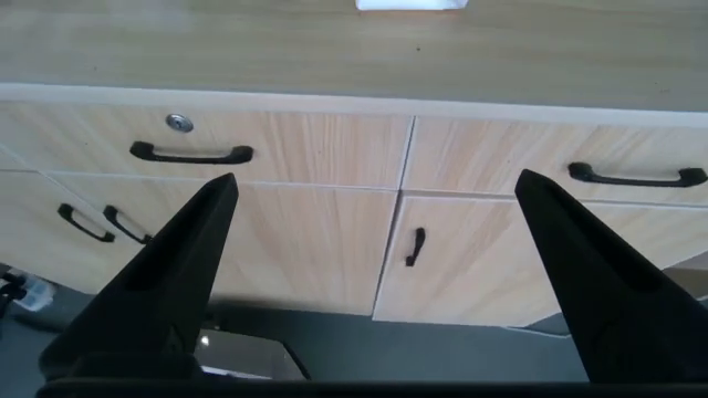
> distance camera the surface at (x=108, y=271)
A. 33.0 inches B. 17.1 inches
A.
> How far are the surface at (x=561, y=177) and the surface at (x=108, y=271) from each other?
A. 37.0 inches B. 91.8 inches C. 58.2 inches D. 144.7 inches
A.
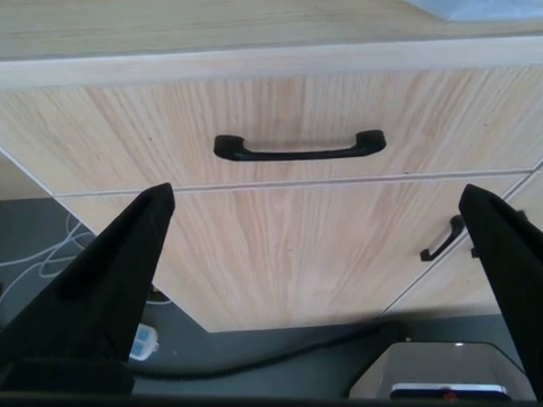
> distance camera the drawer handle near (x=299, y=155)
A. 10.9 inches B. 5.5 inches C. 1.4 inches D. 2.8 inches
A.
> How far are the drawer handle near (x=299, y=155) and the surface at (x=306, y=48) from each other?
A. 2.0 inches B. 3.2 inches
B.
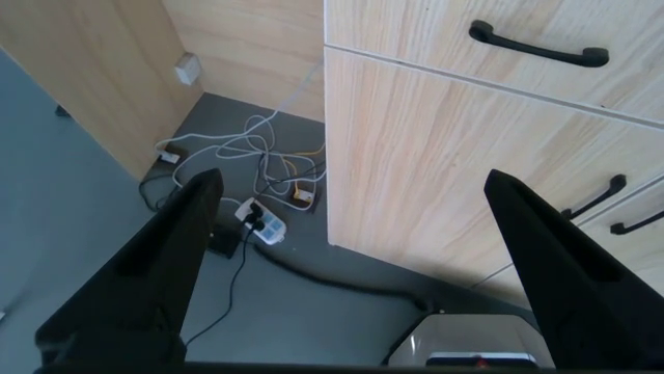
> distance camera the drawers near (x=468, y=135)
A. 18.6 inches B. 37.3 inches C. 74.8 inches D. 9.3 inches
A.
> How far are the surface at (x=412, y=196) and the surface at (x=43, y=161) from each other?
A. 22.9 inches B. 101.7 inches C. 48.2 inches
C.
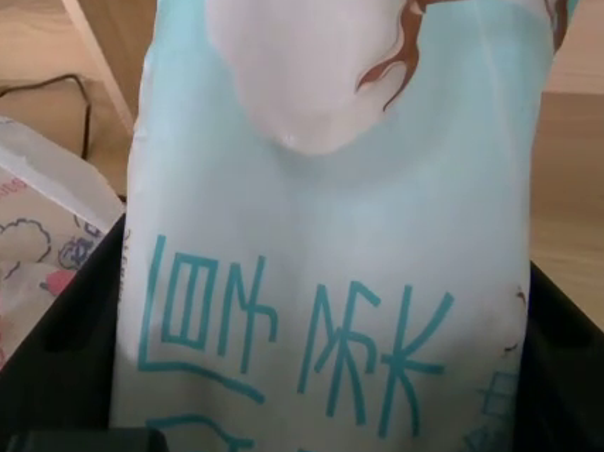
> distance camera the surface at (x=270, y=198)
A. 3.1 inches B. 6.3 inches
A.
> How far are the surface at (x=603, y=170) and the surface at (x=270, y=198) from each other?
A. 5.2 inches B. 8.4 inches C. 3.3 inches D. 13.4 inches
D.
